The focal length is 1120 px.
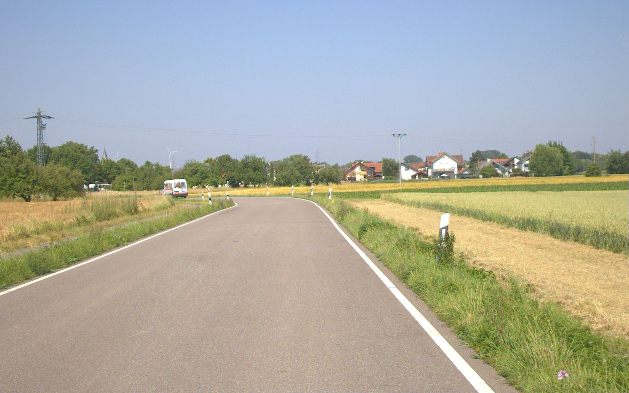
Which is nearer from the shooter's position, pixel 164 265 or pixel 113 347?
pixel 113 347

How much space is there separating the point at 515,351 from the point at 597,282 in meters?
11.3

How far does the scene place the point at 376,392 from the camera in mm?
8084

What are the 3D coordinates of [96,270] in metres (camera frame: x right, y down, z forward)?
(-3.94, 1.40, 20.41)

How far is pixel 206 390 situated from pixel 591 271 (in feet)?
50.7

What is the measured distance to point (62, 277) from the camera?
62.6ft

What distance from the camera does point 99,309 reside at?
44.3 feet

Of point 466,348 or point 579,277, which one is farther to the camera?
point 579,277

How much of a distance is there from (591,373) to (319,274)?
10332 millimetres

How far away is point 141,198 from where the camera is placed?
64.9 metres

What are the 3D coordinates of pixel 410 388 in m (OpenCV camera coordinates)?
(0.72, 1.43, 8.21)

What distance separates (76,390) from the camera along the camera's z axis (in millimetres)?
8180

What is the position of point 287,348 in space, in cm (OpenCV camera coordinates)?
(-22, 140, 1011)

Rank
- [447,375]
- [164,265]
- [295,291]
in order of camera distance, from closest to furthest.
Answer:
[447,375]
[295,291]
[164,265]

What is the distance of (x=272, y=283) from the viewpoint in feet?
53.2

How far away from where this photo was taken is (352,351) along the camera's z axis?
992 centimetres

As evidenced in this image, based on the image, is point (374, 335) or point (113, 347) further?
point (374, 335)

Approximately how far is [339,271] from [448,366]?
29.9ft

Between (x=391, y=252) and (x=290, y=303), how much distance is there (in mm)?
7601

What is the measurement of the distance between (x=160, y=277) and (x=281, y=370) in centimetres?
930

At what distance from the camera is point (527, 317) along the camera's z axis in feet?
34.8

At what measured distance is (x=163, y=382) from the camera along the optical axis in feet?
27.5

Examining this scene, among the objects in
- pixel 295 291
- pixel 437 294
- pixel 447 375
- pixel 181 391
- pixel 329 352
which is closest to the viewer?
pixel 181 391
